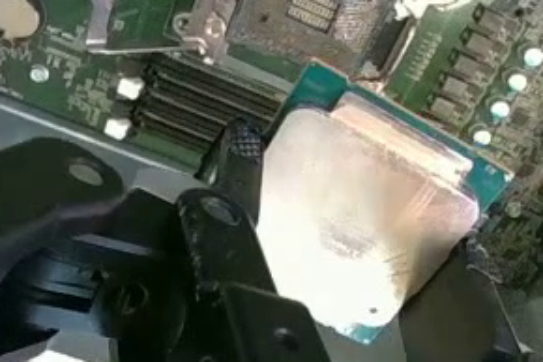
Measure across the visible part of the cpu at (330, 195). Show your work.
Real span ≈ 4.2 cm
Edge pixels: (263, 152), (438, 264)
Apparent span = √((438 - 263)² + (264 - 152)²) = 208 px
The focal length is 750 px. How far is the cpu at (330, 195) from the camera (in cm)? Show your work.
Distance from the camera = focal length × real span / apparent span = 750 × 4.2 / 208 = 15.1 cm
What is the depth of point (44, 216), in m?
0.091
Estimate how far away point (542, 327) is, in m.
0.320
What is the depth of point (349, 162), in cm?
13.7
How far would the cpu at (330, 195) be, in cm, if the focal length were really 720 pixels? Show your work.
Distance from the camera = focal length × real span / apparent span = 720 × 4.2 / 208 = 14.5 cm
